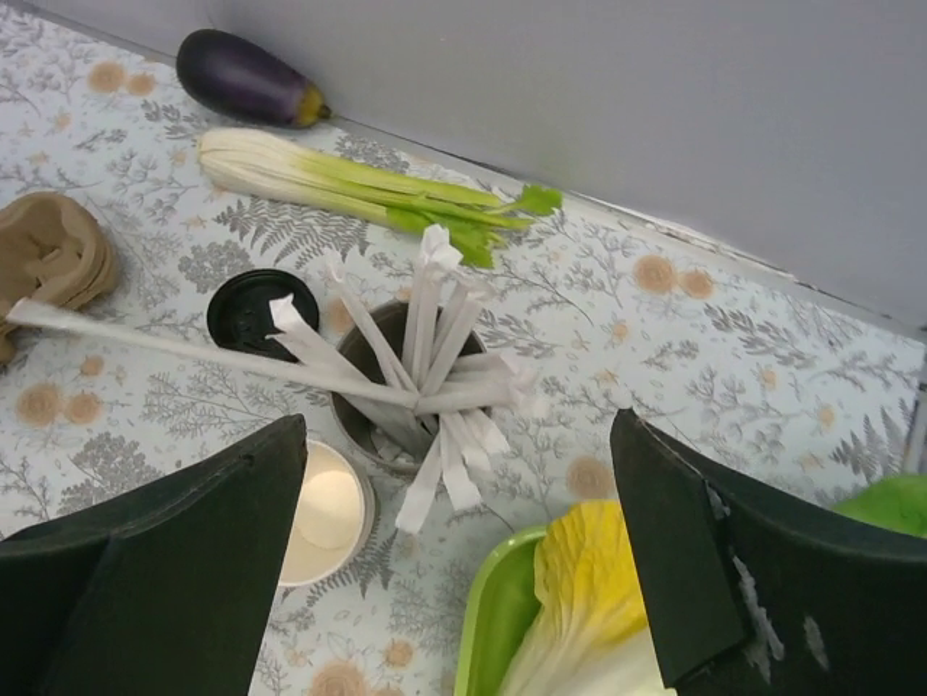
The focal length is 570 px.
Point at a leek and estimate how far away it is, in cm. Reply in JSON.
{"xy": [246, 160], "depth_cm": 53.2}
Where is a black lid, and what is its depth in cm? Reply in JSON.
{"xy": [239, 322], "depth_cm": 49.5}
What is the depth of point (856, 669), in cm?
6.1
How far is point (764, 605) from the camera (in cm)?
7.5
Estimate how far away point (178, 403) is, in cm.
50.9
